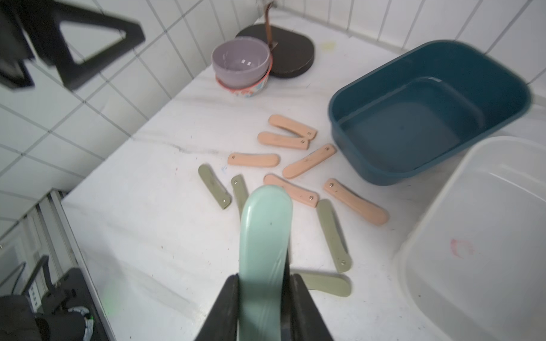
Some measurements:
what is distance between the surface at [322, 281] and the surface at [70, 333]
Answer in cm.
Roughly 36 cm.
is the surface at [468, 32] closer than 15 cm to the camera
no
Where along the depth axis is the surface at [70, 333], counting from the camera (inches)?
Somewhere near 11 in.
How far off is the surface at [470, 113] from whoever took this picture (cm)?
The surface at [470, 113] sits about 34 cm away.
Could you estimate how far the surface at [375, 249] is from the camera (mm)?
Close to 294 mm.
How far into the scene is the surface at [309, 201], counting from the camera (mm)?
Depth: 329 mm.
